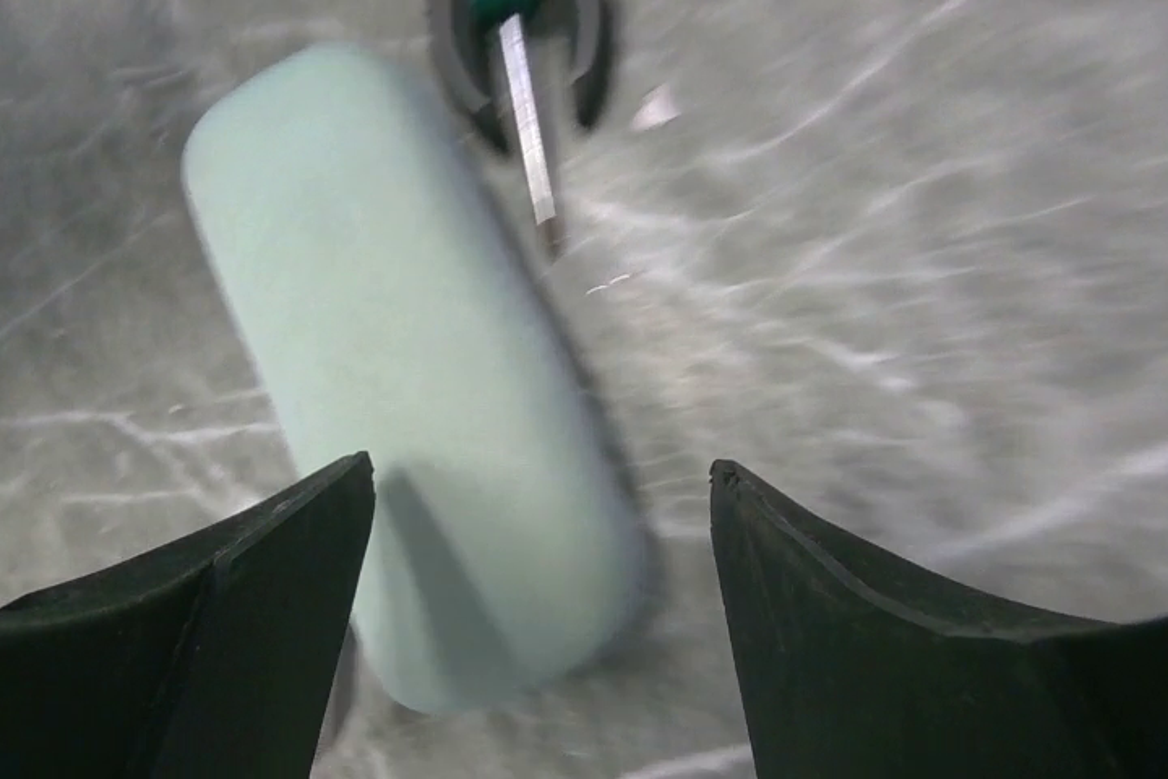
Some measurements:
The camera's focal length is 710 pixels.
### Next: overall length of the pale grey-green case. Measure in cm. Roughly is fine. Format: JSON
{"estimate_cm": 18}

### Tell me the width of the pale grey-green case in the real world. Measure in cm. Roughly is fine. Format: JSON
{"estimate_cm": 8}

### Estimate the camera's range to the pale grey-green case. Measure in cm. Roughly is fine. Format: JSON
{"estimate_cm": 18}

